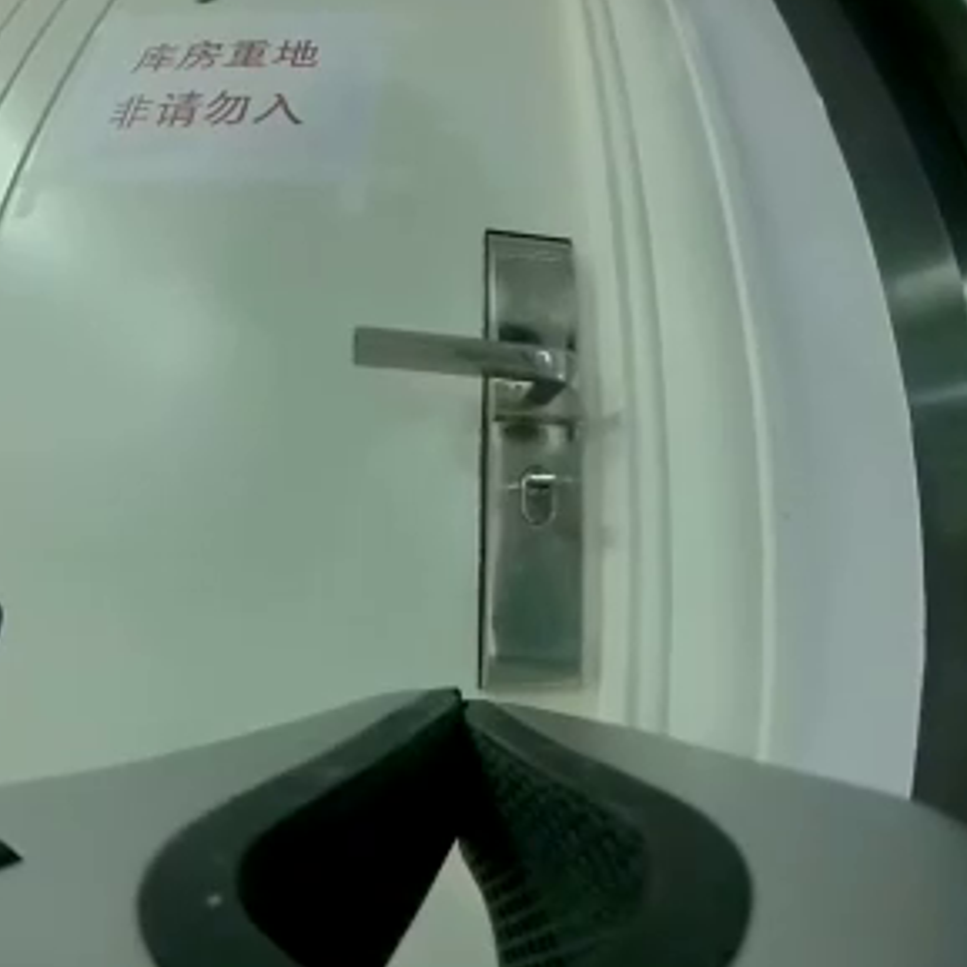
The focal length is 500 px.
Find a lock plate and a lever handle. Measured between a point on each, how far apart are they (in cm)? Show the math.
Lock plate: at (533, 450), depth: about 34.4 cm
Lever handle: at (456, 359), depth: about 29.1 cm
Gap in the image plane: about 7.4 cm
Depth gap = 34.4 - 29.1 = 5.3 cm
Total distance = sqrt(gap in the image plane^2 + depth gap^2) = sqrt(7.4^2 + 5.3^2) = 9.1 cm
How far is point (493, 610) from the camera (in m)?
0.323
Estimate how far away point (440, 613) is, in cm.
32.4
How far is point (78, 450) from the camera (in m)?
0.304
